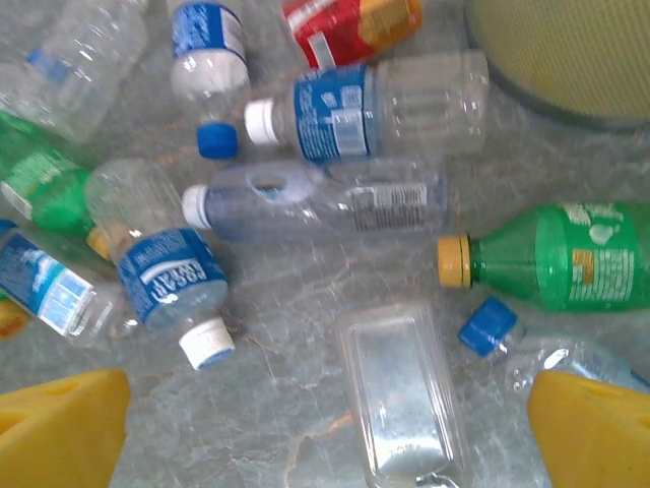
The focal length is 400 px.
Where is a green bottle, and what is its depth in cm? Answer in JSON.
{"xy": [567, 256], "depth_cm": 19.7}
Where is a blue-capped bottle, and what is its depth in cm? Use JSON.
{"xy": [210, 83], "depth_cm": 29.9}
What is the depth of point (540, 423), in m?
0.090
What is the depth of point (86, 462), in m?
0.078
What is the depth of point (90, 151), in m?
0.374
